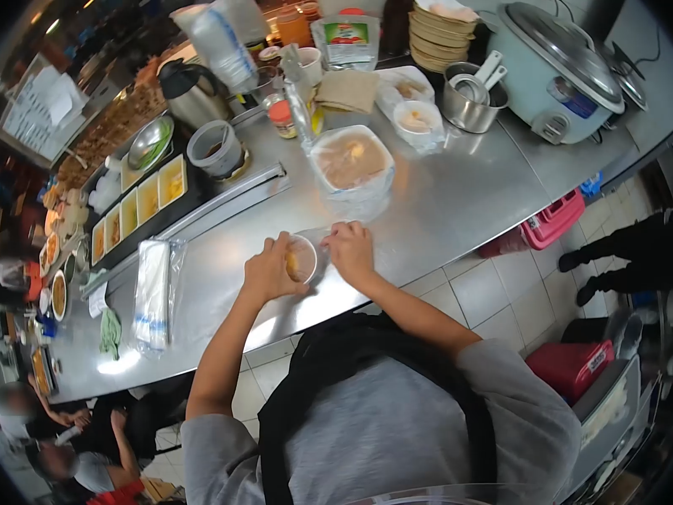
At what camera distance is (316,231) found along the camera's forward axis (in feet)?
1.738

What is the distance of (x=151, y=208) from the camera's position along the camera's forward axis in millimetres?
603

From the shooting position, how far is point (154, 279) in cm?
56.0

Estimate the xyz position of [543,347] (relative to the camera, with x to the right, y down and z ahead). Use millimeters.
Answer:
(1403, 643, 1235)

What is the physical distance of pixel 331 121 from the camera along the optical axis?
23.22 inches

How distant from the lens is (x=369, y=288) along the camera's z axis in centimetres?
45.6

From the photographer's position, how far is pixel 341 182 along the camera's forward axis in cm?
51.4

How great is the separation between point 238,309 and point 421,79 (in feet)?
2.258

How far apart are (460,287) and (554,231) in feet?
2.023

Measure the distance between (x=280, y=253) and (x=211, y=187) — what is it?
29.8 centimetres

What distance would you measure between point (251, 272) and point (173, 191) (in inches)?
15.48

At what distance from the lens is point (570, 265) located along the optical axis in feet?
4.323

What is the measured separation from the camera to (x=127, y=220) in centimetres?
54.2

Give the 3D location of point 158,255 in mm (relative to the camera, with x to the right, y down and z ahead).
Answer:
(-475, 9, 571)

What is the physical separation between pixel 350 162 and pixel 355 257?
207 mm

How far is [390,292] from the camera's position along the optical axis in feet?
1.445

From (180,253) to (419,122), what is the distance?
0.657 m

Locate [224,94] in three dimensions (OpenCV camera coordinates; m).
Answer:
(-0.341, -0.484, 0.629)
